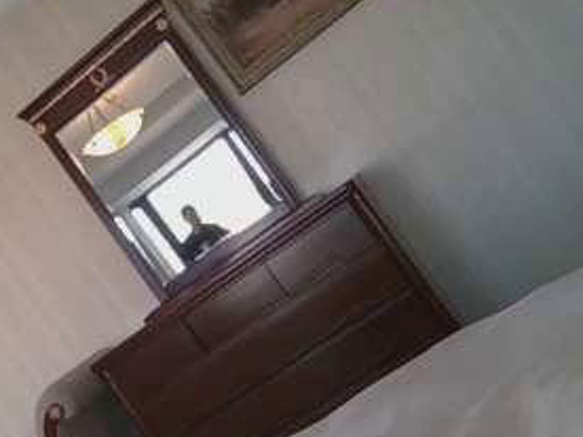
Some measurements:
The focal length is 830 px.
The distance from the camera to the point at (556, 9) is 317.0 centimeters.
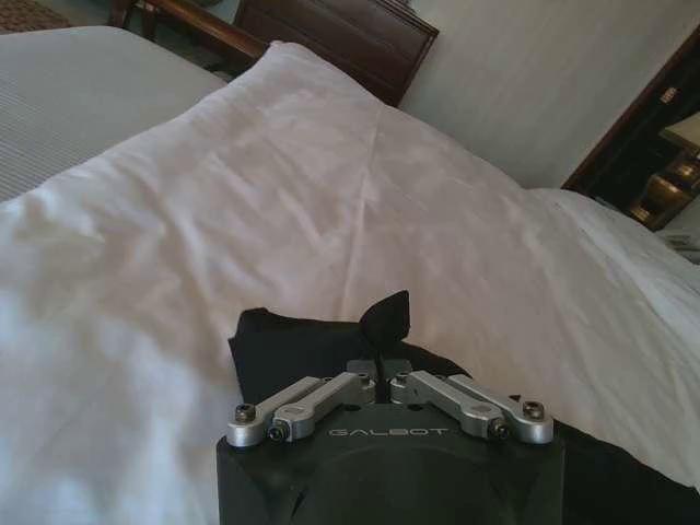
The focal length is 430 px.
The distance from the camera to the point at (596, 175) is 335.0 centimeters.
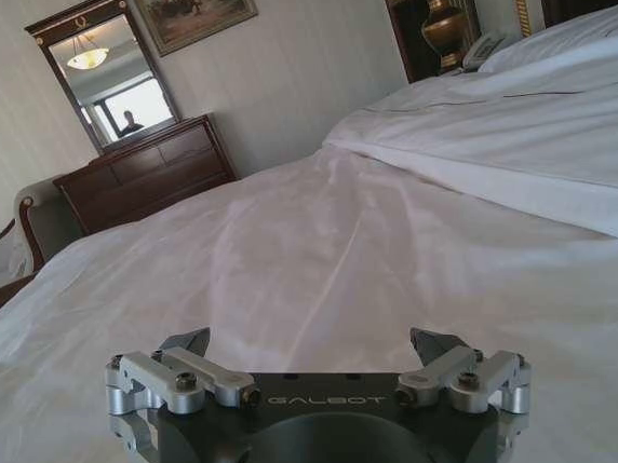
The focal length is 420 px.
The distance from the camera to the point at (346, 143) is 123.8 centimeters.
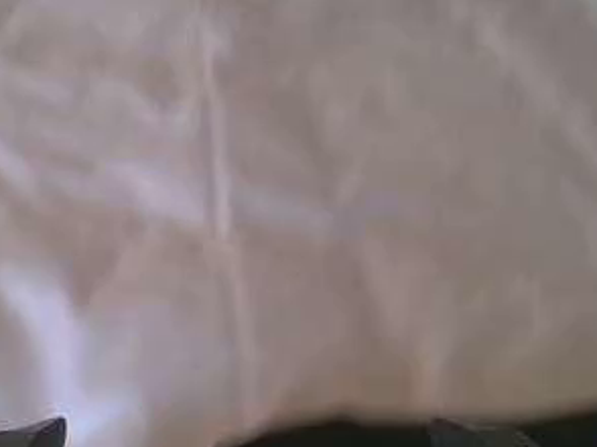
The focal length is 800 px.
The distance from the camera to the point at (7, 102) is 66.4 centimeters.
